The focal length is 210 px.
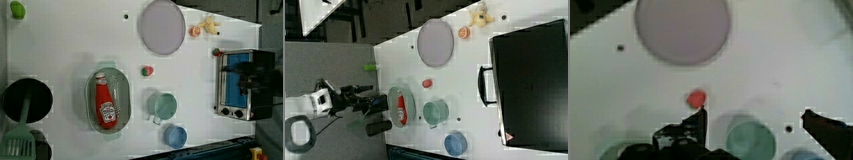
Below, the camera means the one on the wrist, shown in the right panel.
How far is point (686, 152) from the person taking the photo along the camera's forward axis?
9.3 cm

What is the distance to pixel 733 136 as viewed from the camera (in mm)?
534

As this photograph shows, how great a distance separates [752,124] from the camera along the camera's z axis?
1.755 ft

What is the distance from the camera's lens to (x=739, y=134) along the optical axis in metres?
0.533

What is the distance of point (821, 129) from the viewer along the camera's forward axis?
14.5 cm

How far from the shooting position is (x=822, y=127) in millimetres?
144
